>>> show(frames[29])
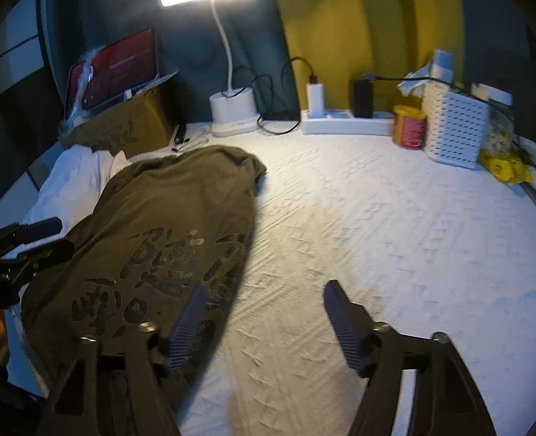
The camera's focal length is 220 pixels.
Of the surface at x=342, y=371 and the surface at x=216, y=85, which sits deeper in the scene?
the surface at x=216, y=85
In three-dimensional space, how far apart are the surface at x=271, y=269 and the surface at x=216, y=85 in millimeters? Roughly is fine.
around 407 mm
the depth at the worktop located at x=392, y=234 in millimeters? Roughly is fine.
around 182 mm
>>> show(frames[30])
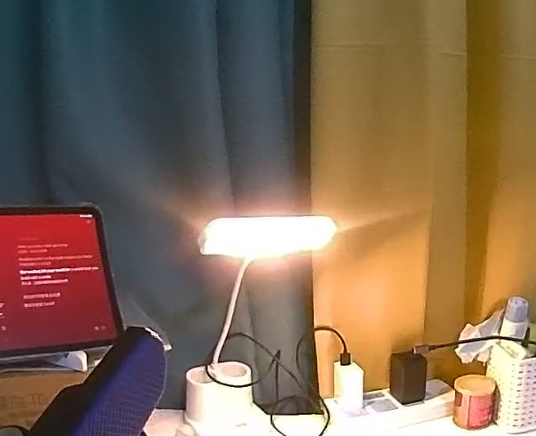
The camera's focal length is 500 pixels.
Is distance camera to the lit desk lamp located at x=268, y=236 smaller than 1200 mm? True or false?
true
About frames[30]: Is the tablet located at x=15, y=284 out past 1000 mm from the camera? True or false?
false
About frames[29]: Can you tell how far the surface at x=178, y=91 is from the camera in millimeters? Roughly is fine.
around 424 mm
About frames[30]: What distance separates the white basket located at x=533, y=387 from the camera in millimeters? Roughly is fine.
around 544 mm
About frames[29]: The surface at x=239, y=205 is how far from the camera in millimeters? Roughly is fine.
around 212 mm
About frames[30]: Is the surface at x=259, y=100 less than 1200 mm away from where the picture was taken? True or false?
true
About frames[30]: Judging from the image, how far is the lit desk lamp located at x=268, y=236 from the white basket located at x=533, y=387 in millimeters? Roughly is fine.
around 387 mm
